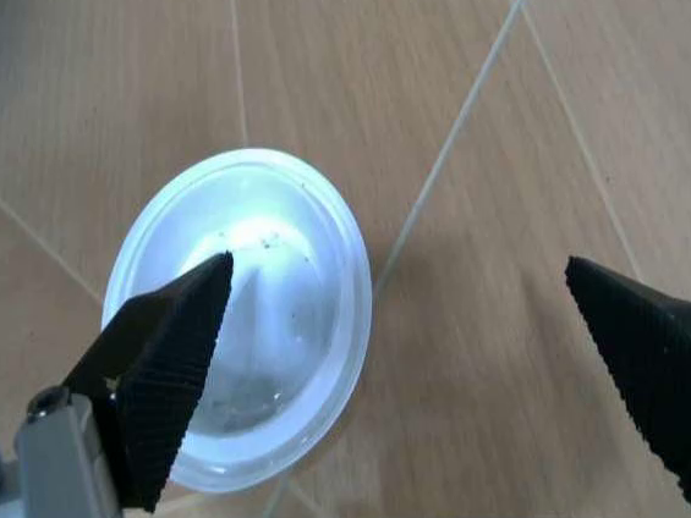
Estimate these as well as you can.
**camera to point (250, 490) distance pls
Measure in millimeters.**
approx. 150 mm

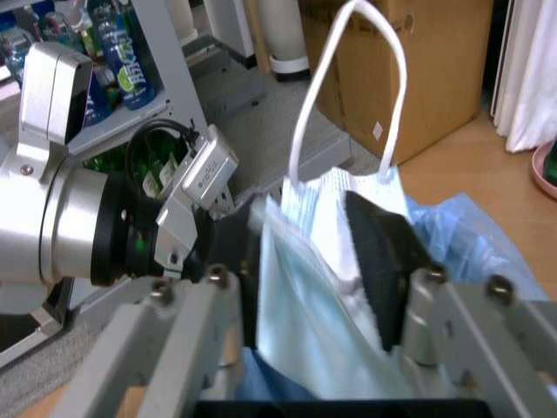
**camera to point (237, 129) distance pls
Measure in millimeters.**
approx. 1318 mm

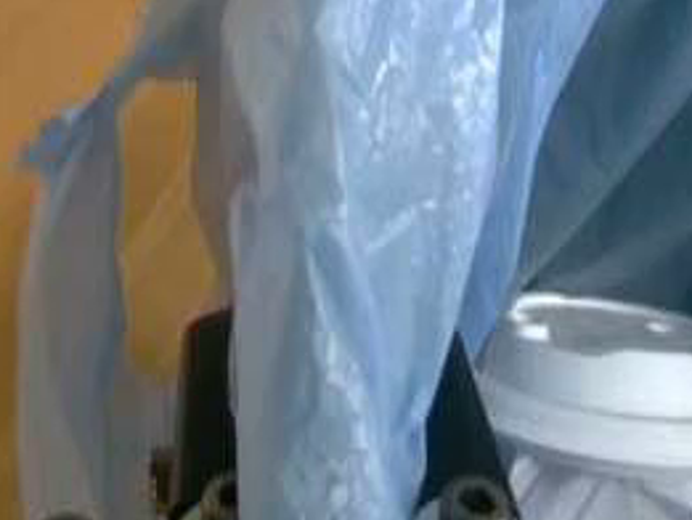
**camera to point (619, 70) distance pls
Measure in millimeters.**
approx. 209 mm

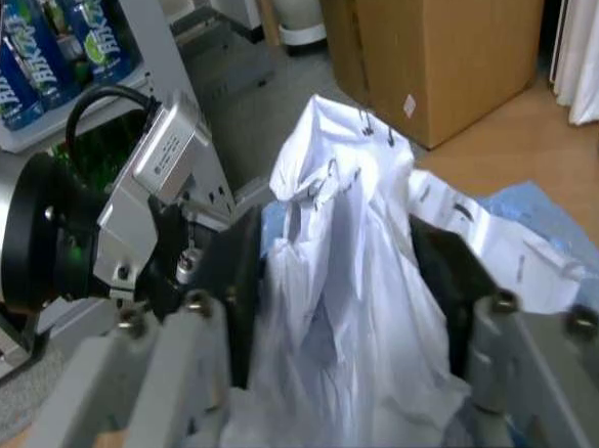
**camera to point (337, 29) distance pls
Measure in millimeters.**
approx. 1010 mm

